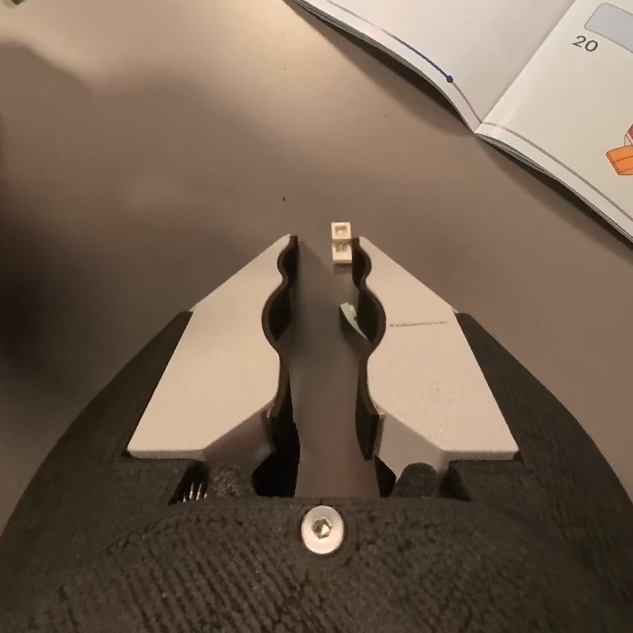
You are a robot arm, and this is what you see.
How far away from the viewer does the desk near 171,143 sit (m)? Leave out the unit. 0.152
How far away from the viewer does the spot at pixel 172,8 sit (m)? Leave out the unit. 0.152
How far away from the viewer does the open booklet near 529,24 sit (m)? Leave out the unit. 0.152
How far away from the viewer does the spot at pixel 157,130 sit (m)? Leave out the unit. 0.152
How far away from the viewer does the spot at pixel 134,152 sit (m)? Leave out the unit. 0.152
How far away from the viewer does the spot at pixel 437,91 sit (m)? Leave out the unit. 0.155
